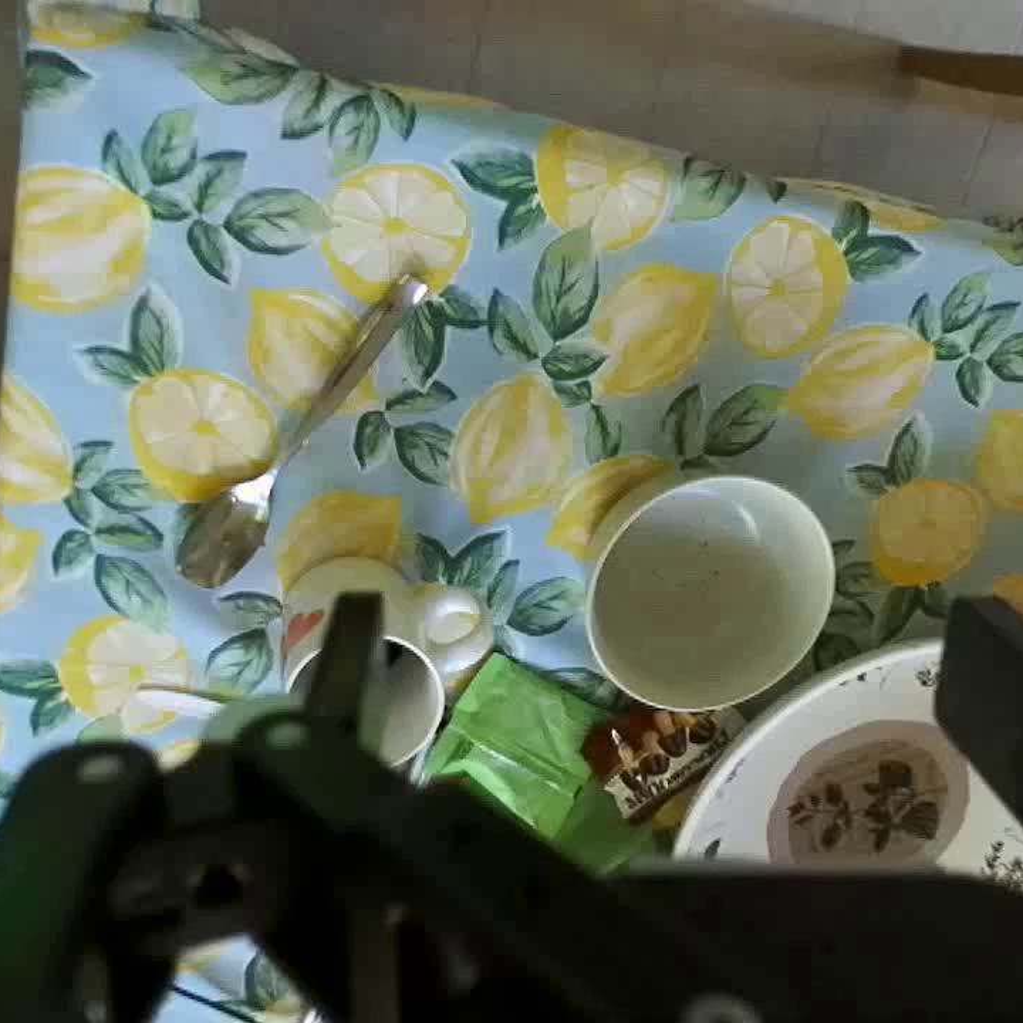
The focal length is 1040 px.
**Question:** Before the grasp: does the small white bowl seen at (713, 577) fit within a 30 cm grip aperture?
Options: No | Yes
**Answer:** Yes

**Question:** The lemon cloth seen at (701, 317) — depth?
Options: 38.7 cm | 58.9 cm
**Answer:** 58.9 cm

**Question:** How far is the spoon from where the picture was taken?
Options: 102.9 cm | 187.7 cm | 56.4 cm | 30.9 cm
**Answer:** 56.4 cm

